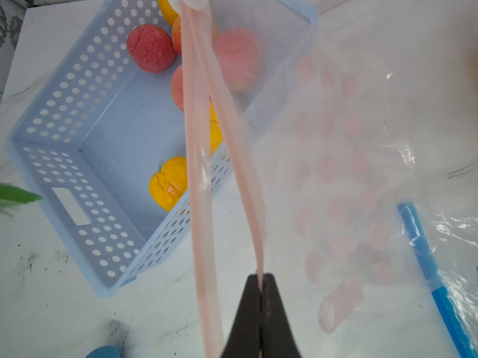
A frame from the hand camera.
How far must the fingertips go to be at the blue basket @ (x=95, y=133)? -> about 0.378 m
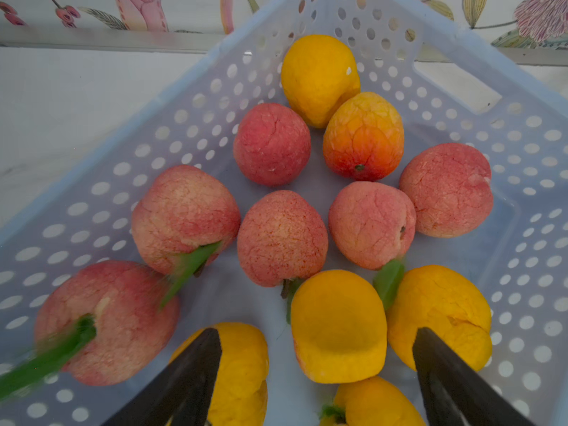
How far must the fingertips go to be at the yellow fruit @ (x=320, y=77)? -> about 0.155 m
